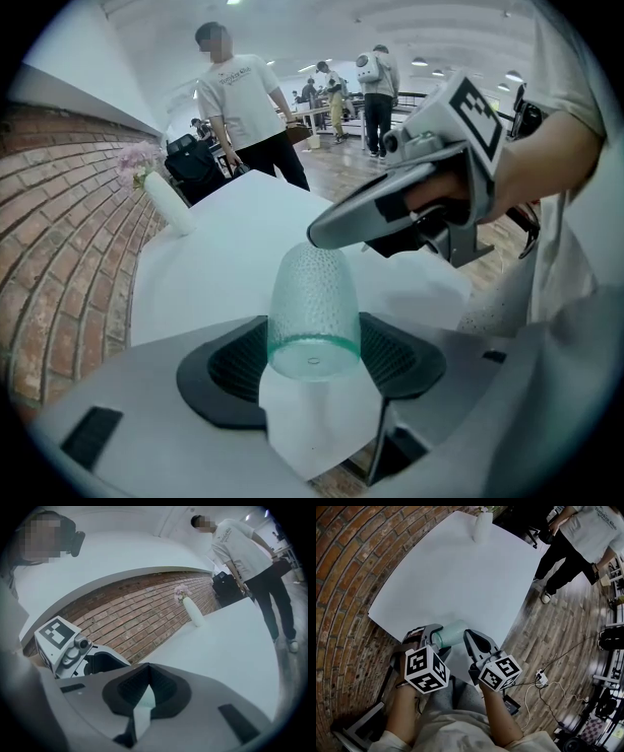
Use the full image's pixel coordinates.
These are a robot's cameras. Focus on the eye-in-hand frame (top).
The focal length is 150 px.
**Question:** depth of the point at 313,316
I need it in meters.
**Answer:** Estimated at 0.082 meters.

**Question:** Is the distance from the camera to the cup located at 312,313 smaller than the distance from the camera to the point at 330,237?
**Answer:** yes

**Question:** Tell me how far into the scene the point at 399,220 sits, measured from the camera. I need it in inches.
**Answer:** Close to 3.7 inches.

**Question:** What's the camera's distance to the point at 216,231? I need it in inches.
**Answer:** That's 14.4 inches.

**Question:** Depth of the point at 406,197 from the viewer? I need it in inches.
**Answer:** Estimated at 3.5 inches.

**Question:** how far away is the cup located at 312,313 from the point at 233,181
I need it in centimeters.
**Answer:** It's about 66.3 centimeters.

